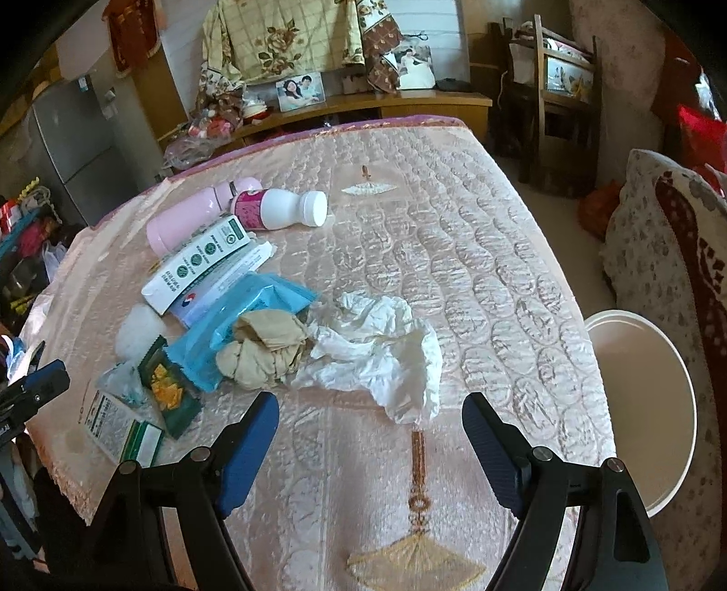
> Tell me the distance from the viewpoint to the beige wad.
0.161 meters
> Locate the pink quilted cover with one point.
(454, 250)
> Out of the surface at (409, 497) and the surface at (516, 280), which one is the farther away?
The surface at (516, 280)
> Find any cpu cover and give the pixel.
Not in view
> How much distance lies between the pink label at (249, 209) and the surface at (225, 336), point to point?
0.163 meters
